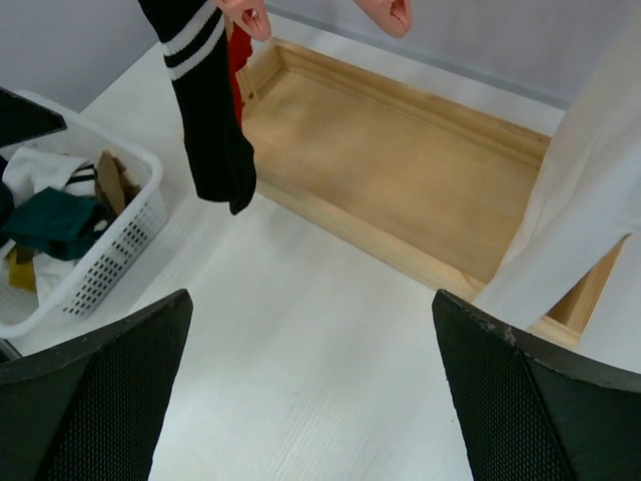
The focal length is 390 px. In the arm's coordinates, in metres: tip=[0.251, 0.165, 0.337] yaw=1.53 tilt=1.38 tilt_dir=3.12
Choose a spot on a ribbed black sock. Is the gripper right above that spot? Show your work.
Ribbed black sock: at (187, 25)
Where the gripper would land: (352, 403)
Gap right in the picture ≈ -0.076 m
Gap up in the picture ≈ 0.176 m
Picture right, in the arm's axes = (cos(yaw), sin(yaw)) = (cos(1.53), sin(1.53)) = (0.041, 0.999)
Picture up, in the arm's axes = (-sin(yaw), cos(yaw)) = (-0.999, 0.041)
Move = gap right * picture right + gap up * picture up = -0.076 * (0.041, 0.999) + 0.176 * (-0.999, 0.041) = (-0.179, -0.069) m
Goal = tip + move = (0.251, 0.165) + (-0.179, -0.069) = (0.072, 0.096) m
Length of the move = sqrt((-0.179)^2 + (-0.069)^2) = 0.192 m
Lined up (within 0.02 m)? 0.192 >= 0.02, so no
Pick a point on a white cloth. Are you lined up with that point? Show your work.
White cloth: at (584, 205)
Where the gripper would land: (352, 403)
Gap right in the picture ≈ 0.139 m
Gap up in the picture ≈ 0.062 m
Picture right, in the arm's axes = (cos(yaw), sin(yaw)) = (cos(1.53), sin(1.53)) = (0.041, 0.999)
Picture up, in the arm's axes = (-sin(yaw), cos(yaw)) = (-0.999, 0.041)
Move = gap right * picture right + gap up * picture up = 0.139 * (0.041, 0.999) + 0.062 * (-0.999, 0.041) = (-0.056, 0.141) m
Goal = tip + move = (0.251, 0.165) + (-0.056, 0.141) = (0.195, 0.306) m
Length of the move = sqrt((-0.056)^2 + 0.141^2) = 0.152 m
Lined up (within 0.02 m)? 0.152 >= 0.02, so no
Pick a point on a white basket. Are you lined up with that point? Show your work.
White basket: at (76, 298)
Where the gripper would land: (352, 403)
Gap right in the picture ≈ -0.325 m
Gap up in the picture ≈ 0.116 m
Picture right, in the arm's axes = (cos(yaw), sin(yaw)) = (cos(1.53), sin(1.53)) = (0.041, 0.999)
Picture up, in the arm's axes = (-sin(yaw), cos(yaw)) = (-0.999, 0.041)
Move = gap right * picture right + gap up * picture up = -0.325 * (0.041, 0.999) + 0.116 * (-0.999, 0.041) = (-0.129, -0.320) m
Goal = tip + move = (0.251, 0.165) + (-0.129, -0.320) = (0.122, -0.155) m
Length of the move = sqrt((-0.129)^2 + (-0.320)^2) = 0.345 m
Lined up (within 0.02 m)? 0.345 >= 0.02, so no
